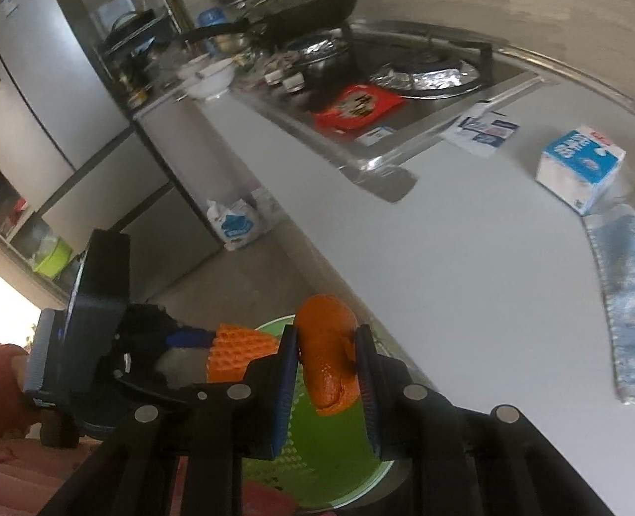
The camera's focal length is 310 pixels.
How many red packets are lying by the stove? One
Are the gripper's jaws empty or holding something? The jaws are closed around a rounded orange item.
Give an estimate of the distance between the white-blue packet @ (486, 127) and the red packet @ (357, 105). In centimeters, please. 17.6 centimetres.
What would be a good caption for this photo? A black gripper holds a rounded orange item over a green basket beside a kitchen counter.
